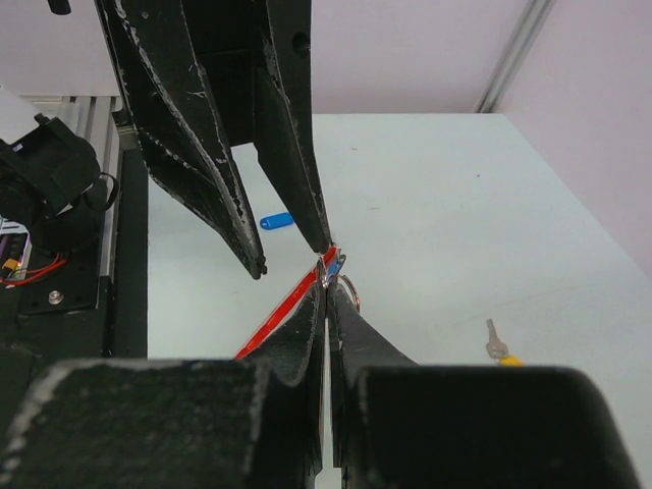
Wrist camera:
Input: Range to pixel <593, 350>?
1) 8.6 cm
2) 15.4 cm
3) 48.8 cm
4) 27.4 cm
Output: 3
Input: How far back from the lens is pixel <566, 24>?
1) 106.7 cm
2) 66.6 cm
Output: 2
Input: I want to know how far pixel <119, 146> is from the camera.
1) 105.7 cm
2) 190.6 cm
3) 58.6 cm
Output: 3
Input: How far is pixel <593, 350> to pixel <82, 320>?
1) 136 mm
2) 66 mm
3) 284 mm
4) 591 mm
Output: 4
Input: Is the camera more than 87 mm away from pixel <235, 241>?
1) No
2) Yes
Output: 2
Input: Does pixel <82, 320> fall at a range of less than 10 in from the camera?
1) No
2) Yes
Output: 1
